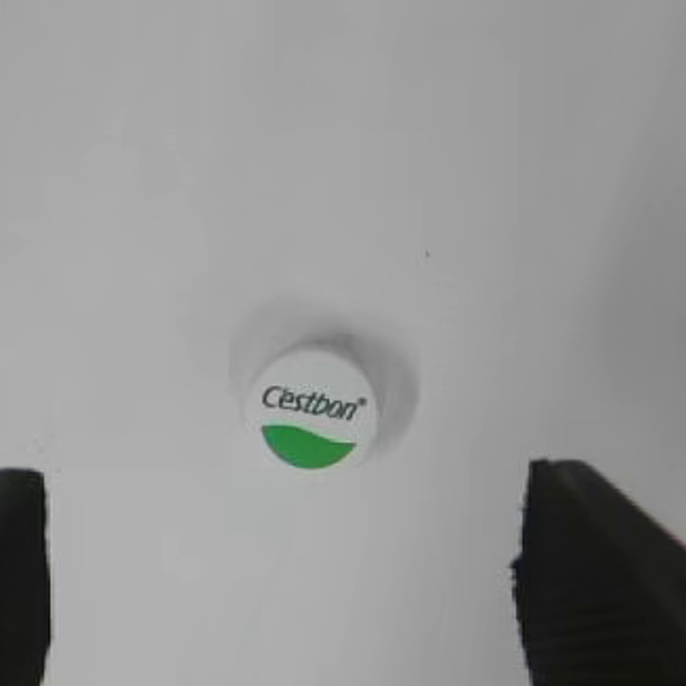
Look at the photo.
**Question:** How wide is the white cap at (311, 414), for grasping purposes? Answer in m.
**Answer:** I'd estimate 0.03 metres.

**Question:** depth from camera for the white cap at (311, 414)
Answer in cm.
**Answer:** 22 centimetres.

